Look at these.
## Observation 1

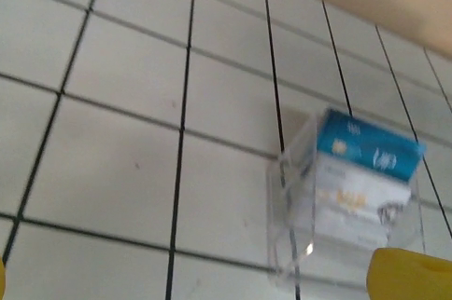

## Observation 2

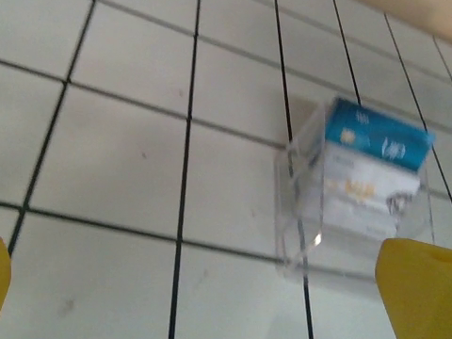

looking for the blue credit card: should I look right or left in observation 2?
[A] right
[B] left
A
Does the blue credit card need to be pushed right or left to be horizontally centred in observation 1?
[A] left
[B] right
A
